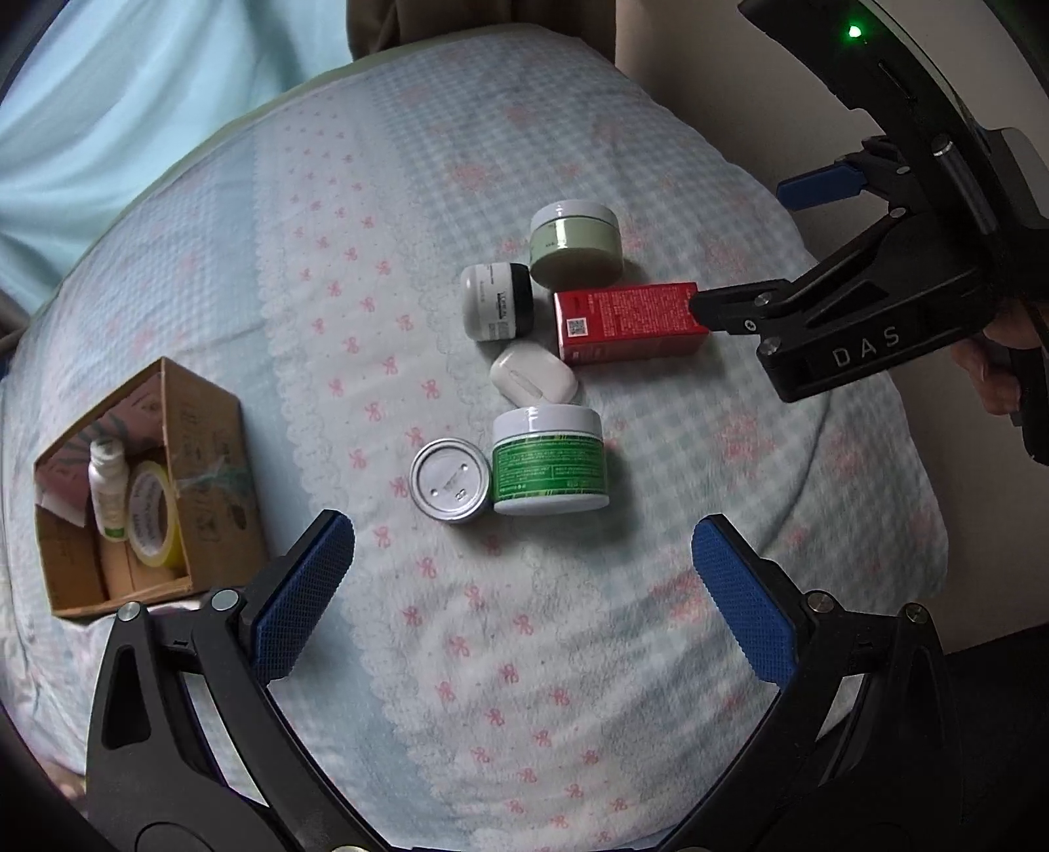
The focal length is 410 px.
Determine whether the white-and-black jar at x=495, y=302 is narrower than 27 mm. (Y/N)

N.

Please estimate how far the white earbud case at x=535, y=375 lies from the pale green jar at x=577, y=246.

92 mm.

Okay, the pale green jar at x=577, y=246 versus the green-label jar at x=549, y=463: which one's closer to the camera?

The green-label jar.

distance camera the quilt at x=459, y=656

233 mm.

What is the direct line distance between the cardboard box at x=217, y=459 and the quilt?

228 mm.

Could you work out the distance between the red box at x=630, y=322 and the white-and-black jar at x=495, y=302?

90 mm.

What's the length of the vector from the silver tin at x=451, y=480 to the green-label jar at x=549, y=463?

65 mm.

